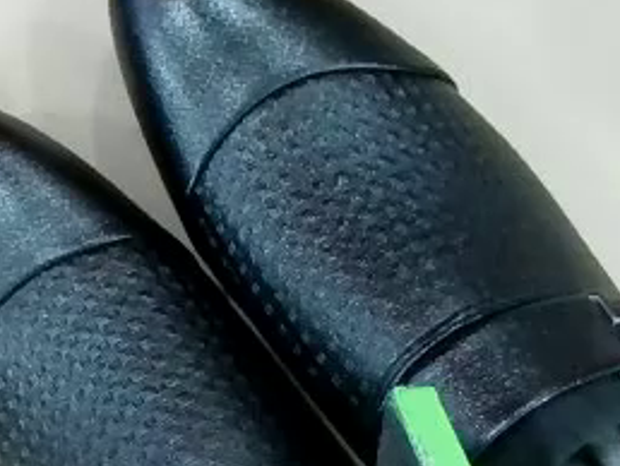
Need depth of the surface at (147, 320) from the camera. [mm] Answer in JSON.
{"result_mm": 198}
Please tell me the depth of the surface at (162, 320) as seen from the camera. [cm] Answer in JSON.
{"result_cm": 19.8}
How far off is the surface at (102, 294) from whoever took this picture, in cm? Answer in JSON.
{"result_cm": 20.0}
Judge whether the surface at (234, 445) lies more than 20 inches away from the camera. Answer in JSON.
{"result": false}
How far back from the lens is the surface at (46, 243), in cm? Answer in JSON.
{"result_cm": 20.5}
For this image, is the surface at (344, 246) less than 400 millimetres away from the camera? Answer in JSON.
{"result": true}
